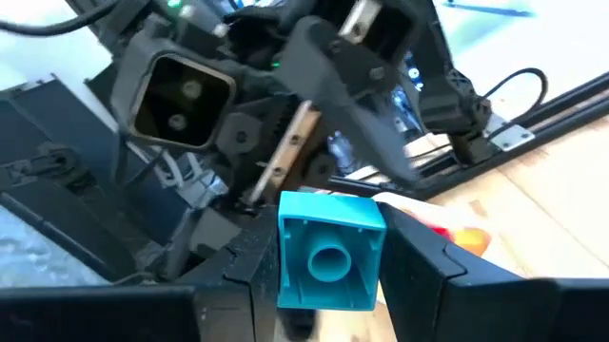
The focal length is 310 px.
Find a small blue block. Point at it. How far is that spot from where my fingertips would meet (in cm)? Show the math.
Where the fingertips would meet: at (332, 221), depth: about 10.9 cm
Small blue block: at (333, 227), depth: about 9.5 cm
Ahead = object depth - fingertip depth = 9.5 - 10.9 = -1.4 cm
Right of the fingertips: about -0.1 cm
Down from the fingertips: about -0.1 cm
Distance = sqrt(ahead^2 + right^2 + down^2) = sqrt((-1.4)^2 + (-0.1)^2 + (-0.1)^2) = 1.4 cm
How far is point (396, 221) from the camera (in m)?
0.089
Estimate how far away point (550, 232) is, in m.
0.385
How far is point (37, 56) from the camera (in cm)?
270.8
